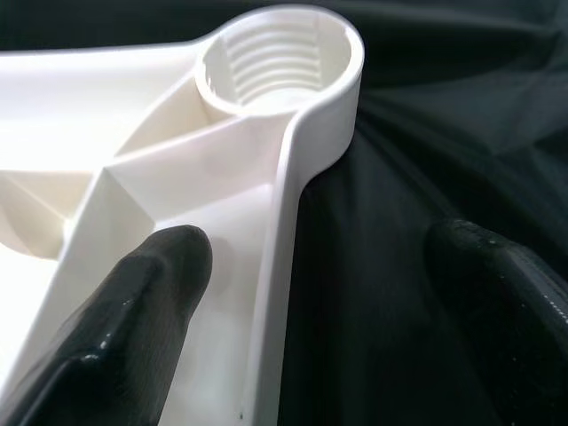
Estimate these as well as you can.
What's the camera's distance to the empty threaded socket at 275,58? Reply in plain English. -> Depth: 5.9 in.
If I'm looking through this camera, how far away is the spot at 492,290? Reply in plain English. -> It's roughly 2.7 in from the lens.
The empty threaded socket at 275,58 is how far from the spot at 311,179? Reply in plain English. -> Somewhere around 2.2 in.
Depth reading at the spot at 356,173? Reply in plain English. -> I'd estimate 5.3 in.
